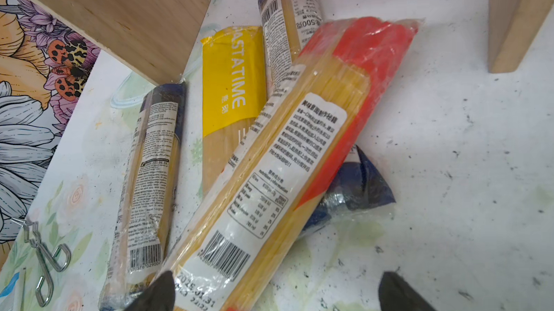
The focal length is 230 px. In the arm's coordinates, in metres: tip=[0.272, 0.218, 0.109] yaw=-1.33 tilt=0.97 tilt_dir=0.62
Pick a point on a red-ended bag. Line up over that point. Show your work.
Red-ended bag: at (275, 154)
Going straight down, the gripper lands at: (341, 273)
Gap right in the picture ≈ -0.016 m
Gap up in the picture ≈ 0.068 m
Picture right, in the arm's axes = (cos(yaw), sin(yaw)) = (cos(-1.33), sin(-1.33)) = (0.238, -0.971)
Picture up, in the arm's axes = (-sin(yaw), cos(yaw)) = (0.971, 0.238)
Move = gap right × picture right + gap up × picture up = -0.016 × (0.238, -0.971) + 0.068 × (0.971, 0.238) = (0.062, 0.032) m
Target = tip + move = (0.272, 0.218) + (0.062, 0.032) = (0.334, 0.250) m
Length of the move = √(0.062² + 0.032²) = 0.070 m
Lined up before moving (within 0.02 m)? 0.070 ≥ 0.02, so no
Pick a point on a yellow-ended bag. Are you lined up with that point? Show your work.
Yellow-ended bag: at (232, 82)
Going straight down, the gripper lands at: (341, 273)
Gap right in the picture ≈ -0.091 m
Gap up in the picture ≈ 0.178 m
Picture right, in the arm's axes = (cos(yaw), sin(yaw)) = (cos(-1.33), sin(-1.33)) = (0.238, -0.971)
Picture up, in the arm's axes = (-sin(yaw), cos(yaw)) = (0.971, 0.238)
Move = gap right × picture right + gap up × picture up = -0.091 × (0.238, -0.971) + 0.178 × (0.971, 0.238) = (0.151, 0.131) m
Target = tip + move = (0.272, 0.218) + (0.151, 0.131) = (0.423, 0.349) m
Length of the move = √(0.151² + 0.131²) = 0.200 m
Lined up (within 0.02 m)? 0.200 ≥ 0.02, so no
